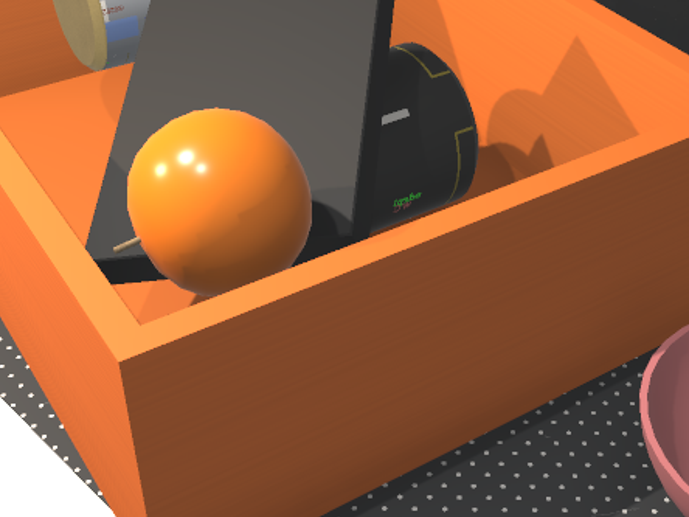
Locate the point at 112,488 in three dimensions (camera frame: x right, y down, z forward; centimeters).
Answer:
(-8.9, 8.9, 46.1)

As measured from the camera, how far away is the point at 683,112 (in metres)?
0.53

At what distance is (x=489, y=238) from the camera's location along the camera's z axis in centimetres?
43.7

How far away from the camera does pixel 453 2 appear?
26.04 inches

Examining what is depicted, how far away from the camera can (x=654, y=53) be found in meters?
0.53

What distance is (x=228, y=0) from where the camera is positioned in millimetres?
562

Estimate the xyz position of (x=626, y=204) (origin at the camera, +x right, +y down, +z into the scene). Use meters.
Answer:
(0.116, -0.022, 0.472)

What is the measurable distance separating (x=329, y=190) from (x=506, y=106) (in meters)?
0.21

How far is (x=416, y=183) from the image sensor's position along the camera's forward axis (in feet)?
1.89

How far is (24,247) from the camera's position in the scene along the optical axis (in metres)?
0.45

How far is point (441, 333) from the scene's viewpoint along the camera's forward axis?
17.82 inches

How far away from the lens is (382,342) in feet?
1.43

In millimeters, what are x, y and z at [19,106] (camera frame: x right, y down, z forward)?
(-198, -93, 726)

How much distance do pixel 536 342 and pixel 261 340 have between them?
0.464 feet
